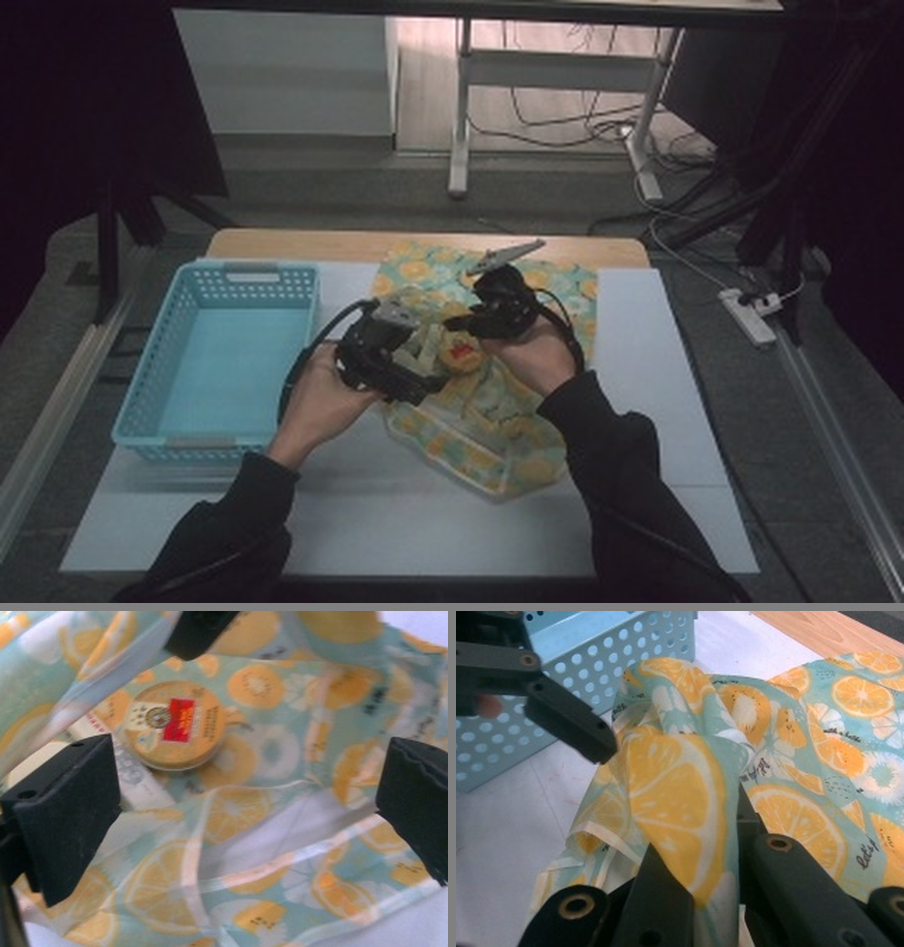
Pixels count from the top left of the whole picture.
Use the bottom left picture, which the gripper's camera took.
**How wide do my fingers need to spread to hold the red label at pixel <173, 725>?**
1.6 cm.

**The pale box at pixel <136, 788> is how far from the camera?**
20.8 cm.

